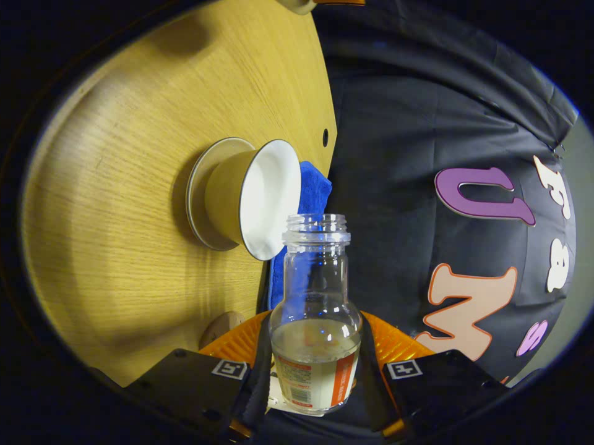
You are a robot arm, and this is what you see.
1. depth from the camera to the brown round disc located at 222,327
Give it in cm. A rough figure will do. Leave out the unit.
13
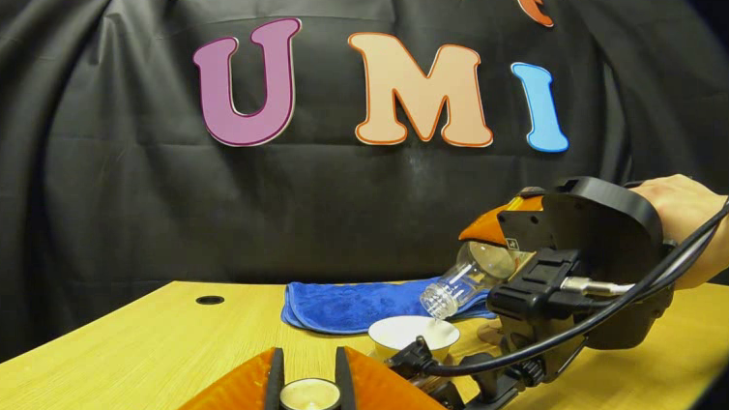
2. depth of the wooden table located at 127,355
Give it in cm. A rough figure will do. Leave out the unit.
22
